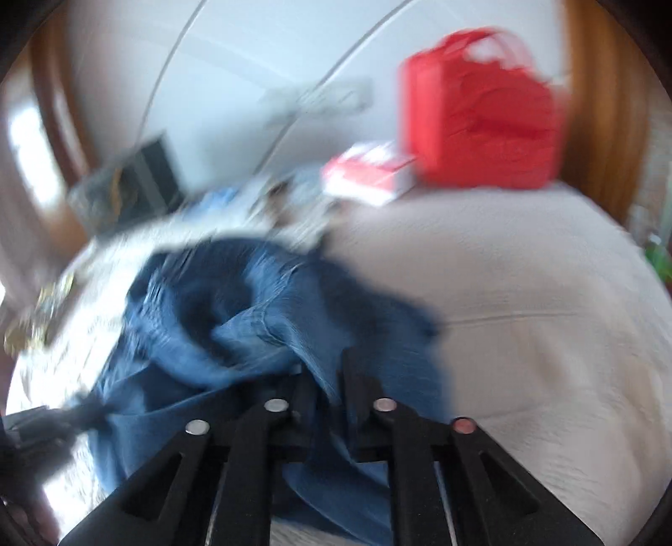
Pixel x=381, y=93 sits 49.7 centimetres from the camera.
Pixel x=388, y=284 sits 25.6 centimetres from the camera.
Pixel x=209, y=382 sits 15.6 centimetres from the camera.
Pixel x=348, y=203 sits 37.4 centimetres from the camera.
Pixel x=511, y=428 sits 13.8 centimetres from the camera.
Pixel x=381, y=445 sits 6.5 centimetres from the camera.
